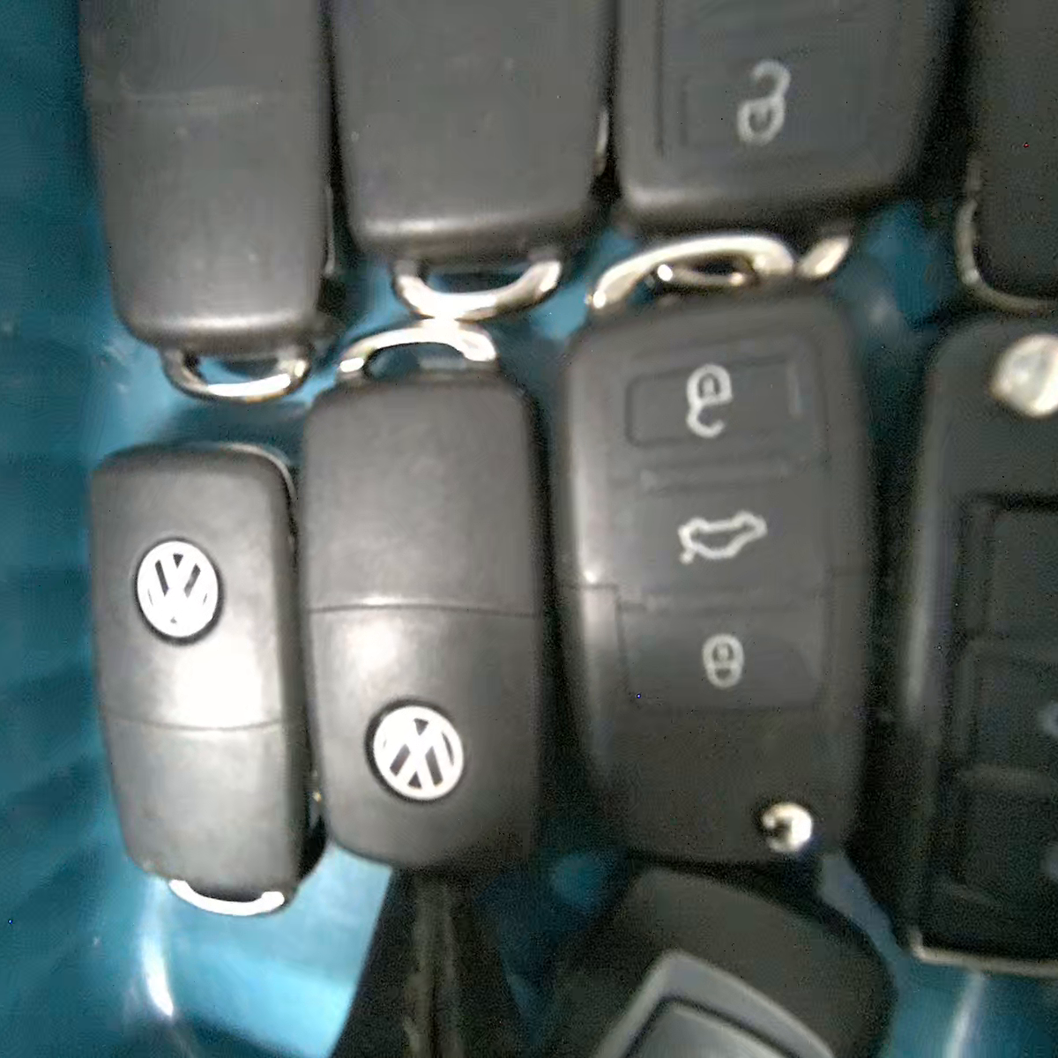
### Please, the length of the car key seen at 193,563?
6.3 cm

